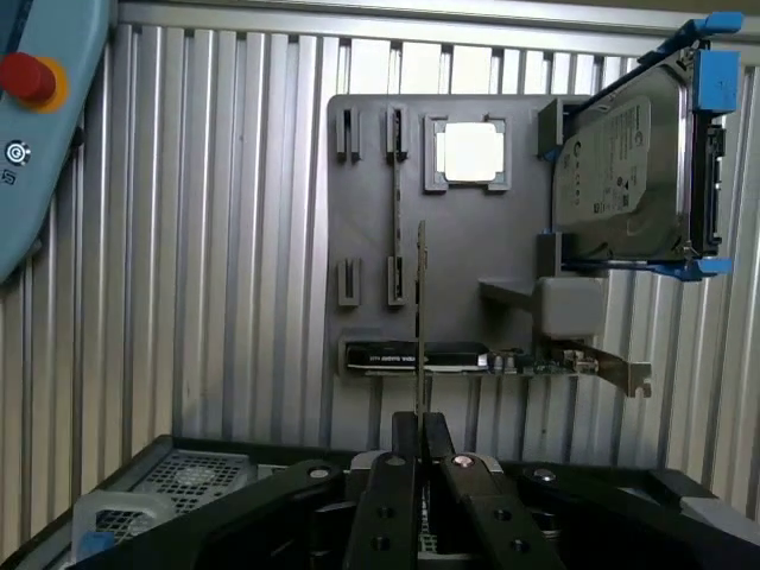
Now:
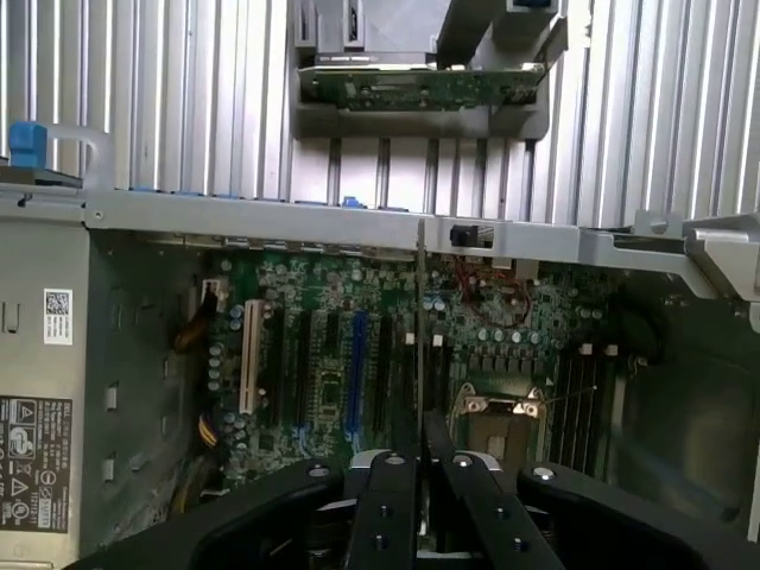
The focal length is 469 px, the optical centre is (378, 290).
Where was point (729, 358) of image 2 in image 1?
out of view
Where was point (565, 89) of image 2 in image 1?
[609, 320]
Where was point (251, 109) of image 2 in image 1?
[292, 348]
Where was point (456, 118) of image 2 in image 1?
hidden
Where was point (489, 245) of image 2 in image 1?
out of view
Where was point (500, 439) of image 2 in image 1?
out of view
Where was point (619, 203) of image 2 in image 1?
[662, 431]
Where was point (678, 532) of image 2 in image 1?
on the gripper
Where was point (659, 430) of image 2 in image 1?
out of view
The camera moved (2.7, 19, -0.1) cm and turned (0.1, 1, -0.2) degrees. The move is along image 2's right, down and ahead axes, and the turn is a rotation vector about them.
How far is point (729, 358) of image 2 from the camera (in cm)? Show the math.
In image 1: out of view, so can't triangulate
Depth: about 26.0 cm
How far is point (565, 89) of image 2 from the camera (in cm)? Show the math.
In image 1: (609, 320)
Lens distortion: small
With the camera's turn undone = (609, 320) rotated by (-0.1, -1, 0.2) degrees = (599, 321)
Disparity in y = 321 - 89 = 232 px
Pixels from centre = 321 - 290 = 31 px
Depth = (focal length * move down - pixels from centre * move ahead) / disparity = (469 * 19 - 31 * (-0.1)) / 232 = (8911 - (-3.1)) / 232 = 8914.1 / 232 = 38.4 cm
